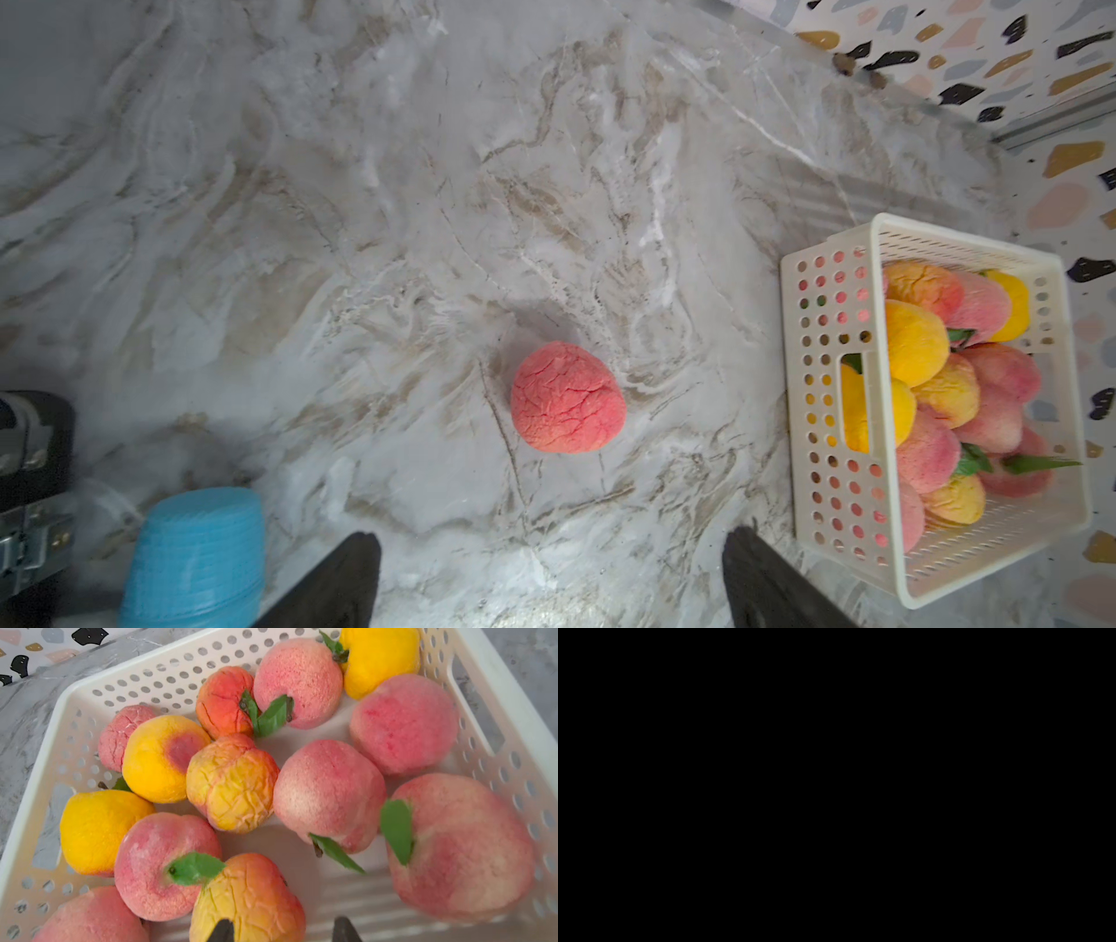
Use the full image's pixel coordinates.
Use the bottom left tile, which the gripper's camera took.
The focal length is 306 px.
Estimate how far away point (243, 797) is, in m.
0.21
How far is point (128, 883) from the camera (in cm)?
19.3
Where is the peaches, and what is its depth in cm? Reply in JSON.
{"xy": [328, 792], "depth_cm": 17.6}
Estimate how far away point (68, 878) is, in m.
0.25
